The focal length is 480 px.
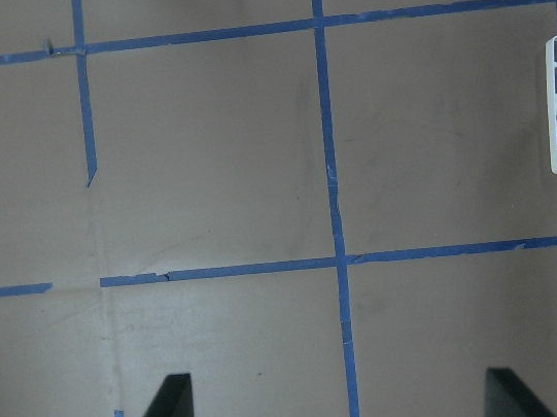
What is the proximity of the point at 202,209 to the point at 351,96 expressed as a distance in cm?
19.0

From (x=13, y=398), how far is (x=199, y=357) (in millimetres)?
207

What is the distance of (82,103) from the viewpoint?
0.501 m

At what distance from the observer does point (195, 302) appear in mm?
502

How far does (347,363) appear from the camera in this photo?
49.1 centimetres

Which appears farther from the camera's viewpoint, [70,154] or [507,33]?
[70,154]

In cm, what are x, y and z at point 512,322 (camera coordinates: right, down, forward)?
(23.6, 11.6, 47.5)

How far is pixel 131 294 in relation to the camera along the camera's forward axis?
50.7 centimetres

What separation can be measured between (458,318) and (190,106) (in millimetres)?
347

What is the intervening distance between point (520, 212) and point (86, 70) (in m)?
0.462

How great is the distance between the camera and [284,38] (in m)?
0.480

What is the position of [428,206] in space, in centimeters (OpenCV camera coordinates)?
(15.1, -0.2, 47.6)

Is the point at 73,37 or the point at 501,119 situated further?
the point at 73,37

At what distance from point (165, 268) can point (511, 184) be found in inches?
14.22

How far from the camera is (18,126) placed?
50.8cm

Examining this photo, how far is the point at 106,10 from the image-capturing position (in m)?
0.494

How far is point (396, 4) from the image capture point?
1.538ft

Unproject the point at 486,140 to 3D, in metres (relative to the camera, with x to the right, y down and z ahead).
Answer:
(0.207, -0.068, 0.468)

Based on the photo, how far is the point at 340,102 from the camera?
18.84 inches

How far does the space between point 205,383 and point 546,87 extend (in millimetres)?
457
